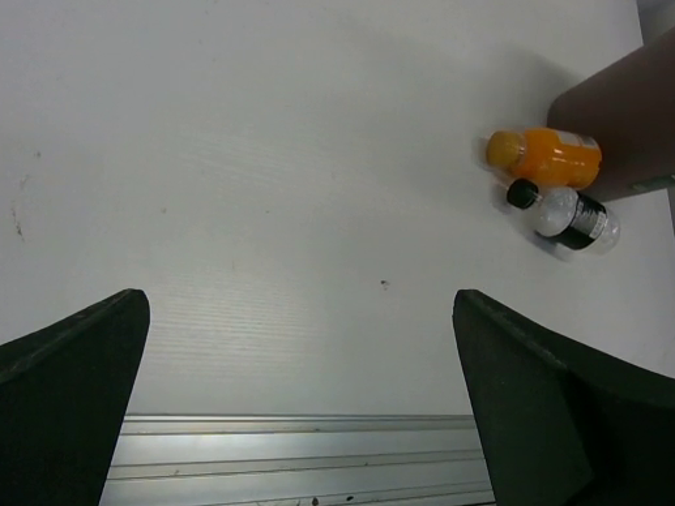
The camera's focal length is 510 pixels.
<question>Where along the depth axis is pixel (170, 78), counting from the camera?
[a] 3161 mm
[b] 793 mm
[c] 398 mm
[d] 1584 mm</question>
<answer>c</answer>
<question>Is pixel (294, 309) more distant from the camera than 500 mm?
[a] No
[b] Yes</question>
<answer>a</answer>
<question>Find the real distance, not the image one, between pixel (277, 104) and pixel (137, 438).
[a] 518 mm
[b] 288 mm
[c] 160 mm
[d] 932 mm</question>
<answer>b</answer>
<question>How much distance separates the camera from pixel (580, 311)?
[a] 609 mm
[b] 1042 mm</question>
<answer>a</answer>
